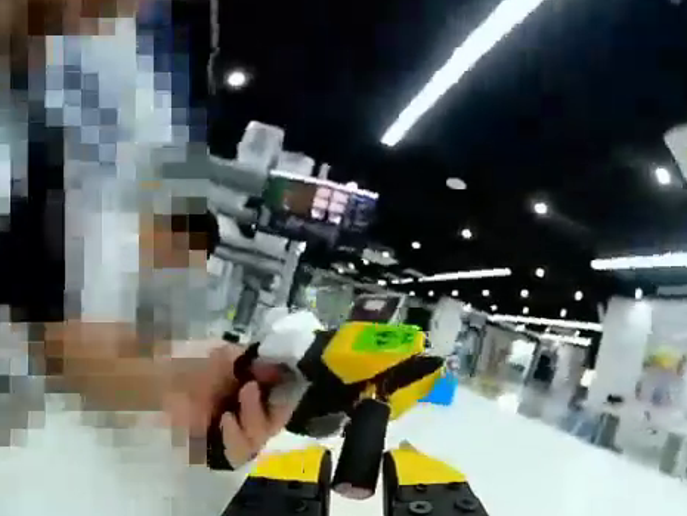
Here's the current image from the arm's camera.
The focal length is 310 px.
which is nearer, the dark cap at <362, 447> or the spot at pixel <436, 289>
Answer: The dark cap at <362, 447>
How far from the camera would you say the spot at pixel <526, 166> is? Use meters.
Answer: 2.690 meters
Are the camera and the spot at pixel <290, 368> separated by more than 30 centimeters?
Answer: Nope
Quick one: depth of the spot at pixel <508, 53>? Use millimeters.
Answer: 1677 millimeters
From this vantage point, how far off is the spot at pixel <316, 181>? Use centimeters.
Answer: 177.5 centimeters
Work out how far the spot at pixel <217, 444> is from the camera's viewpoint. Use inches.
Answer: 6.8 inches
